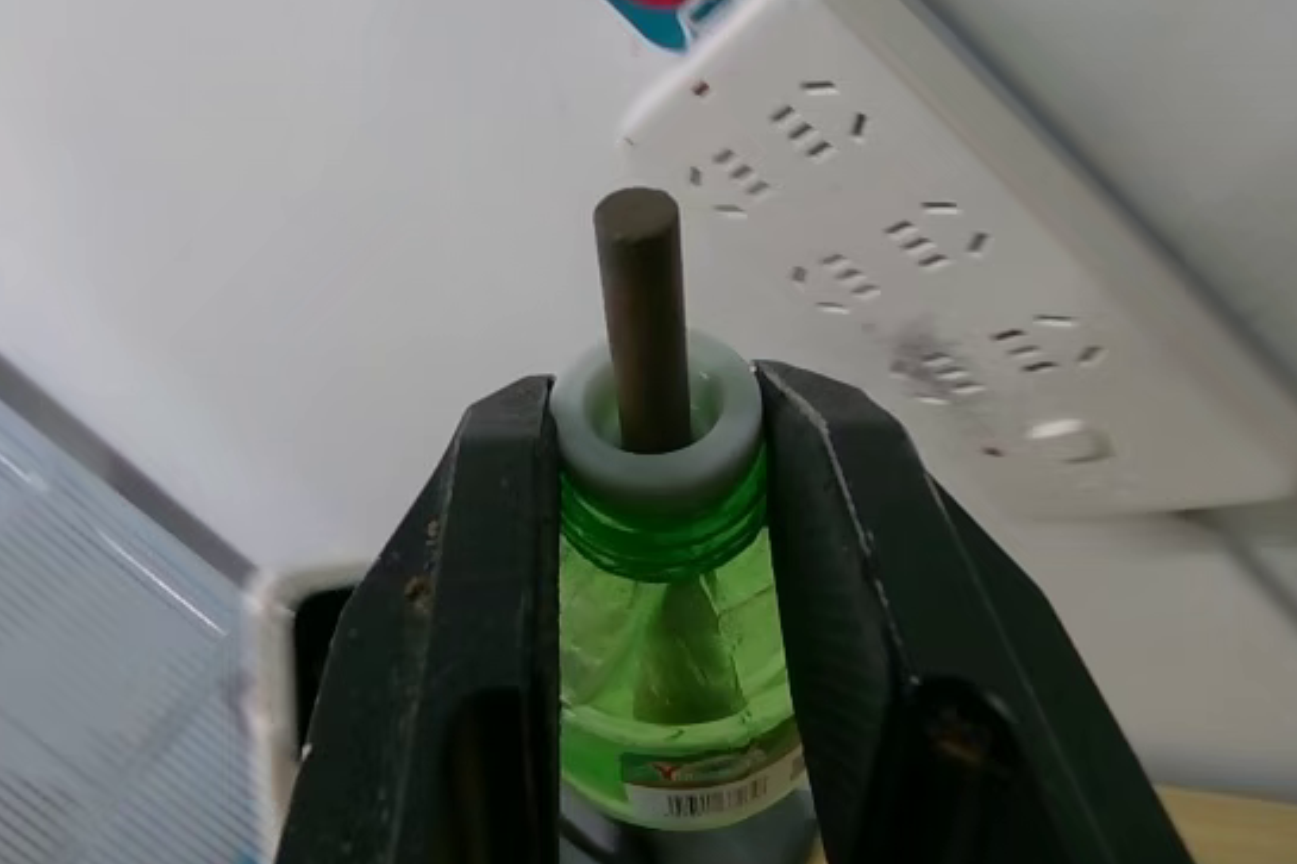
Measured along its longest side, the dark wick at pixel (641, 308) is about 25 millimeters.
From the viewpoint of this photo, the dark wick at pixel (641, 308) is 83 millimeters away.
